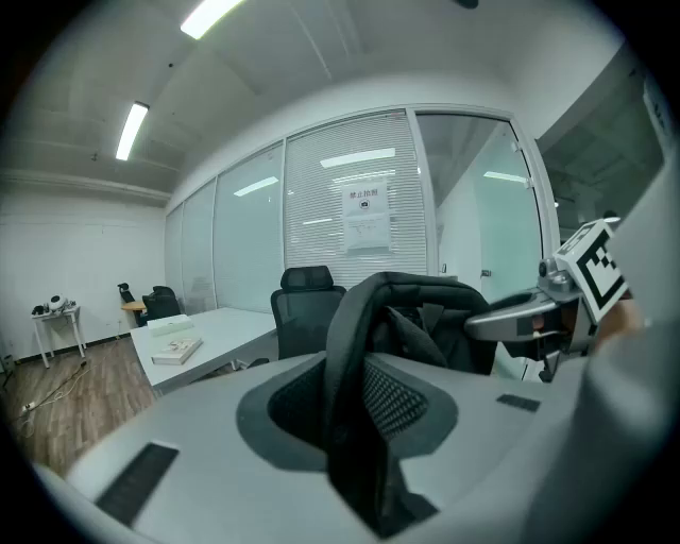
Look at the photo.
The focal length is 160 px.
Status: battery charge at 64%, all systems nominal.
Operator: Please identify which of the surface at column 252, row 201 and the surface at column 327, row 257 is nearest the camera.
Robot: The surface at column 327, row 257.
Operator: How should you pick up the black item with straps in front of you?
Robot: Grip it firmly by a strap or its top handle and lift slowly so it doesn't snag.
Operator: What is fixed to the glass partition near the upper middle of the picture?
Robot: A white paper sign
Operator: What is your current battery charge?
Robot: My battery charge is 64%.
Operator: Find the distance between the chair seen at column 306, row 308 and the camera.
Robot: About 1.031 meters.
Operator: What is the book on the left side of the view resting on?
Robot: The book is lying on a white table.
